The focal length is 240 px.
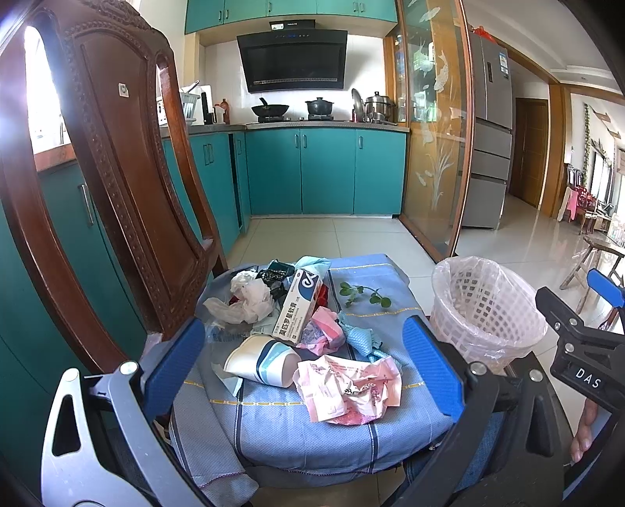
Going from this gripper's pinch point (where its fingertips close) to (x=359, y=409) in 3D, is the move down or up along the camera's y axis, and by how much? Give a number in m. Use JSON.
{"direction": "down", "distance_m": 0.155}

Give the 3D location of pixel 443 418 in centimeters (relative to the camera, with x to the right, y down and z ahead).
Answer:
(18.3, 21.8, 21.3)

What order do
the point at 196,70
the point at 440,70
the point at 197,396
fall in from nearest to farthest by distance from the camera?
the point at 197,396, the point at 440,70, the point at 196,70

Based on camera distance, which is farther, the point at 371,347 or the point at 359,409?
the point at 371,347

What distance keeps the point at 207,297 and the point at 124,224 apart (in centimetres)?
25.0

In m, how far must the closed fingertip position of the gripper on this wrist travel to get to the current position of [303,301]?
0.27

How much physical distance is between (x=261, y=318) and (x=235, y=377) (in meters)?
0.11

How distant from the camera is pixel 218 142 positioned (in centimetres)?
117.3

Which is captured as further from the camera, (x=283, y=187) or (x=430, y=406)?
(x=283, y=187)

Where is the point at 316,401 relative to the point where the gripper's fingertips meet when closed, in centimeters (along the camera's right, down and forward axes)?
(1.7, 14.0, 10.8)

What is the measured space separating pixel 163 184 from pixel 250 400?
34.6cm

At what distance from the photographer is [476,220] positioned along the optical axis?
1.78 meters

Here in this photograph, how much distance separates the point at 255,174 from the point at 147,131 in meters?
1.61

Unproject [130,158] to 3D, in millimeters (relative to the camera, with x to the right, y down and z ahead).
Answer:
(-228, -122, 239)

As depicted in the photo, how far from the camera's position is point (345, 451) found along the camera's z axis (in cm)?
20.6

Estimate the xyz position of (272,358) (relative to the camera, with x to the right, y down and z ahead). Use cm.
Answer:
(-4.0, 14.2, 29.2)

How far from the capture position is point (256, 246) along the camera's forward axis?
1592 mm

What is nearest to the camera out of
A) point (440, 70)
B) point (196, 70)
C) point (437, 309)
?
point (437, 309)

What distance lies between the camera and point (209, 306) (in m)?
0.37

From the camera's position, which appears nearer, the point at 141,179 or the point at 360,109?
the point at 141,179

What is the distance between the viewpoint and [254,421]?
241 millimetres

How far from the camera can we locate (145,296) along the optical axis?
24.3 cm

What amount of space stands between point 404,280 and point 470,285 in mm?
176

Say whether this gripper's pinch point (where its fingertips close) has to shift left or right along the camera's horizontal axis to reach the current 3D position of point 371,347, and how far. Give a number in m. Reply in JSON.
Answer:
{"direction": "right", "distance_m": 0.095}

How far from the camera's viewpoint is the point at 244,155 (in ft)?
5.58

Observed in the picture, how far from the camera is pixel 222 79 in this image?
1.85m

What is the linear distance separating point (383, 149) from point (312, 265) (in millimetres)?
1616
